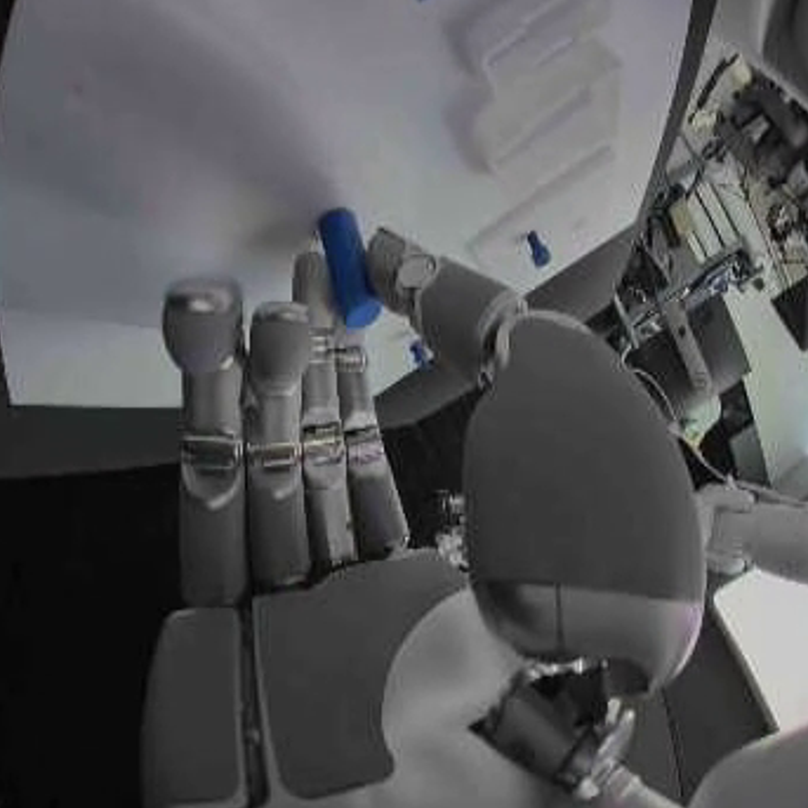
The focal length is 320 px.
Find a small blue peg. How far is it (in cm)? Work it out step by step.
Location: (345, 262)
Edges: (332, 209), (363, 325)
Size in pixels = √((363 - 332)² + (325 - 209)²) = 120 px
True size ≈ 4.3 cm
Depth = focal length × true size / size in pixels = 320 × 4.3 / 120 = 11.5 cm
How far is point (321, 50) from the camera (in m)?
0.08
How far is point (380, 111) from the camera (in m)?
0.10
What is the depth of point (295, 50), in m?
0.07
